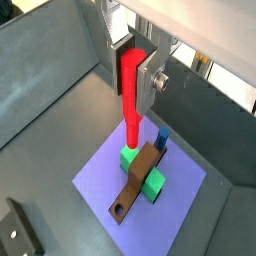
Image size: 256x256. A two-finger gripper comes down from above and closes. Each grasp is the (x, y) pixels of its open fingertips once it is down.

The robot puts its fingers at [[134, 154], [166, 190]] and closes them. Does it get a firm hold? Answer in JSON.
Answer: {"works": true}

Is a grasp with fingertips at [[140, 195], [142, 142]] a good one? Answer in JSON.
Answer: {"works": true}

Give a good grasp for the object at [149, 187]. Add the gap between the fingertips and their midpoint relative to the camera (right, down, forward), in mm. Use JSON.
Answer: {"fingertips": [[129, 162], [166, 191]], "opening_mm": 87, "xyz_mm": [45, 75, 322]}

